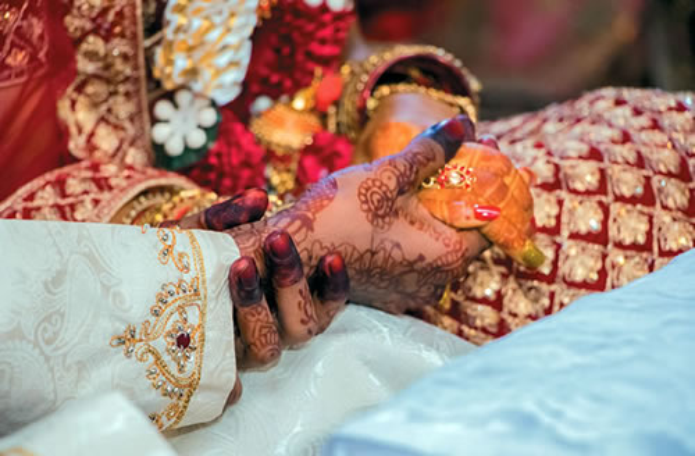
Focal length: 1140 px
required jaw opening for the white flower ornament: 4 cm
length (the gold jewelry at 380,68): 7 cm
the gold jewelry at 380,68 distance from lens: 64 cm
